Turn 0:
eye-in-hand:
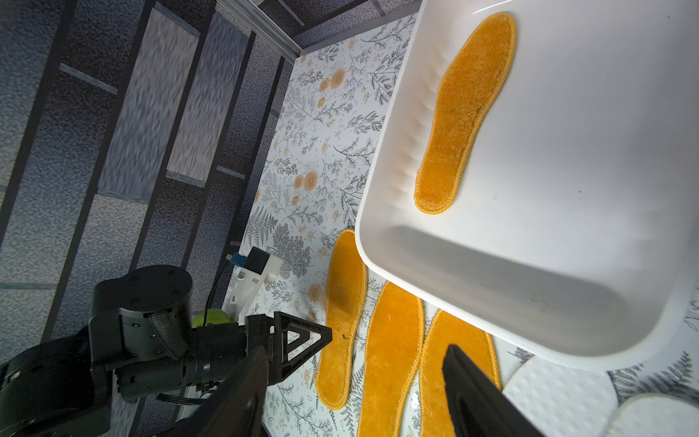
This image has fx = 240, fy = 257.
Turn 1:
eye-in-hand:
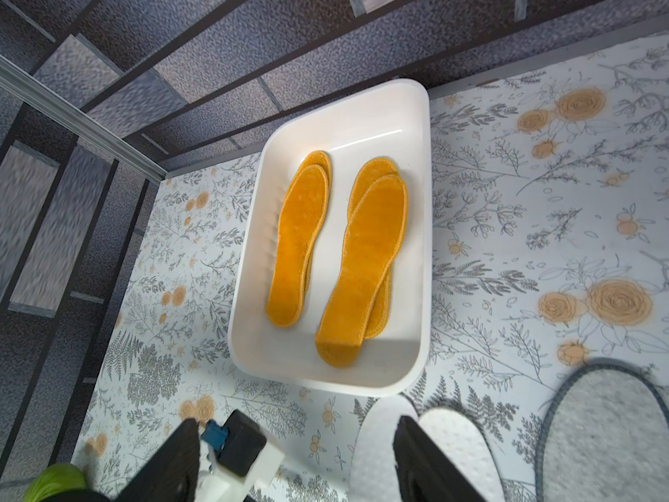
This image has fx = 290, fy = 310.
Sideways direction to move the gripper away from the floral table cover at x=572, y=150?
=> left
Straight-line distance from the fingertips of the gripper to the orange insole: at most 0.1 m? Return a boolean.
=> false
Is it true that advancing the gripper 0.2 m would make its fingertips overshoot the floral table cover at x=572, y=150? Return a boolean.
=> false
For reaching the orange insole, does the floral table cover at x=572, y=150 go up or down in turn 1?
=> down
